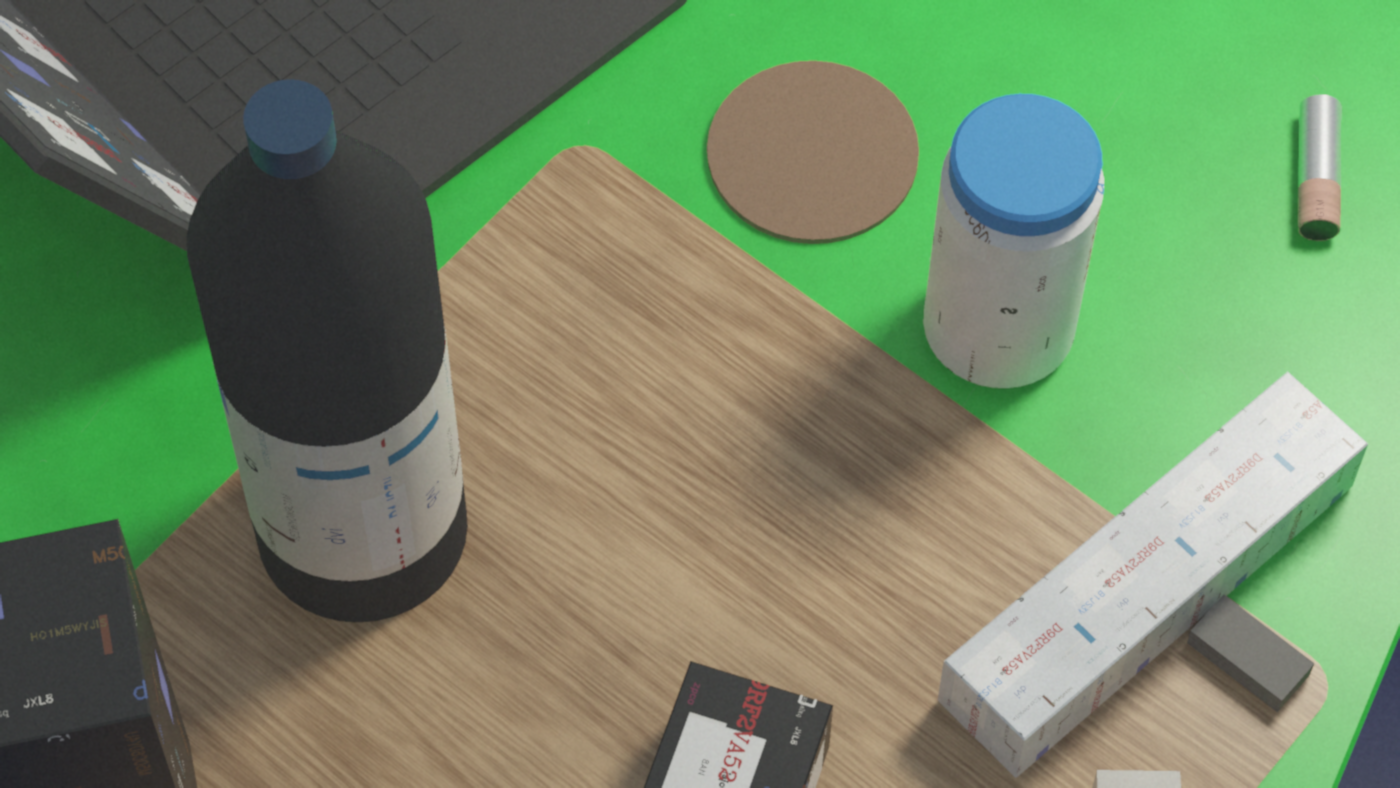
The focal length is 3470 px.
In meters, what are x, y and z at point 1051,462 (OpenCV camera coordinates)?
(0.148, 0.029, 1.461)

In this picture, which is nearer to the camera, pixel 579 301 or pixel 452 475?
pixel 452 475

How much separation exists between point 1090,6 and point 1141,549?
29.6 centimetres

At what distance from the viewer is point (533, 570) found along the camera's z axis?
143.4cm

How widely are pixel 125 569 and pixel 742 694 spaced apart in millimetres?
271

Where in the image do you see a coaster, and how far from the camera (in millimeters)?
(813, 152), 1529 millimeters

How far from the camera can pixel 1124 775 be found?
53.43 inches

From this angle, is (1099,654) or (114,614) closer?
(114,614)

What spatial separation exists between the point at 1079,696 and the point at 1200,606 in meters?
0.074

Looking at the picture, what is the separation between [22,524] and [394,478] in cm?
20.6

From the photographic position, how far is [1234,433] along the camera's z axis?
4.665 ft

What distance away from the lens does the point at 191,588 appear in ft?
4.691

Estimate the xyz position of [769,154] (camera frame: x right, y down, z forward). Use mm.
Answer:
(31, -106, 1529)

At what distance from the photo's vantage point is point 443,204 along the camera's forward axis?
59.85 inches

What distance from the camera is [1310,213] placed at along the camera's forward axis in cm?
150.1

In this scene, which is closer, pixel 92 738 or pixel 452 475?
pixel 92 738

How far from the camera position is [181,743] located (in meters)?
1.335

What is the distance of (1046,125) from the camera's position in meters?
1.377

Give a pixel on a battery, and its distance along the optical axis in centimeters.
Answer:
(1319, 168), 151.0 centimeters
